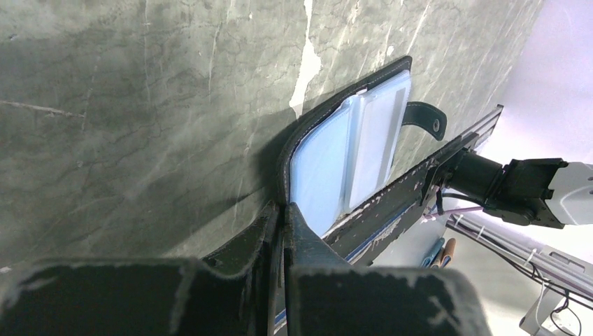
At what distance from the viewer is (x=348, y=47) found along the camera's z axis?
165mm

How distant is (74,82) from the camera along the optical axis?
8.2 cm

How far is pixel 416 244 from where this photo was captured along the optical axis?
0.58 meters

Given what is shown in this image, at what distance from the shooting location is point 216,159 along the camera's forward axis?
0.431 ft

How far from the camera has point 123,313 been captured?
3.1 centimetres

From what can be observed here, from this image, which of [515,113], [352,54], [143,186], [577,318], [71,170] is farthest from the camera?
[577,318]

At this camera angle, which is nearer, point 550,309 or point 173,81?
point 173,81

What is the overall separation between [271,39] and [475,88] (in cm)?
38.4

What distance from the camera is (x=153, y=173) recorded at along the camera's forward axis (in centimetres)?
11.2

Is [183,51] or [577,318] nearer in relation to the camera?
[183,51]

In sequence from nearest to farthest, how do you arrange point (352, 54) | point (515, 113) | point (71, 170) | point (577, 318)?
point (71, 170) < point (352, 54) < point (515, 113) < point (577, 318)

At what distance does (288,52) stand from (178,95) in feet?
0.18

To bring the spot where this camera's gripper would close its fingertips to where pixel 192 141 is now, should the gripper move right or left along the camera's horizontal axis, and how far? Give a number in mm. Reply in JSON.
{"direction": "left", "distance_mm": 34}

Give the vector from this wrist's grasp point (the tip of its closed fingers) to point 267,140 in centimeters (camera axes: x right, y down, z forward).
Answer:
(-0.8, -3.2, 0.0)

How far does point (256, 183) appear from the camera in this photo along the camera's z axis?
15.8 centimetres

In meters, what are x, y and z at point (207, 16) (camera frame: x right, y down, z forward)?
(-0.030, -0.052, 0.101)

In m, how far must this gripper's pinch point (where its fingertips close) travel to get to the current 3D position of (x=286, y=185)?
0.01

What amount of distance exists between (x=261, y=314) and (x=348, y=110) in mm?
133

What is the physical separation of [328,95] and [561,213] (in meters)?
0.36

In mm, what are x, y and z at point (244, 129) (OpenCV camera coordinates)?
(-23, -18, 136)

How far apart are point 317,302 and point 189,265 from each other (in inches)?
0.59

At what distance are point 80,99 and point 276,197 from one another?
111mm

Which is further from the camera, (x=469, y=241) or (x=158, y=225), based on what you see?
(x=469, y=241)

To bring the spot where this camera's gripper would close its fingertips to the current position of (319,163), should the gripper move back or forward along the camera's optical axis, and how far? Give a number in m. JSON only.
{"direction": "forward", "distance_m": 0.028}

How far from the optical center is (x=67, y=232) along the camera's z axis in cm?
9.8

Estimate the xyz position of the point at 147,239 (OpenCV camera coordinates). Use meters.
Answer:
(-0.061, 0.028, 0.122)

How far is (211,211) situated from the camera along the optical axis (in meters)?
0.14
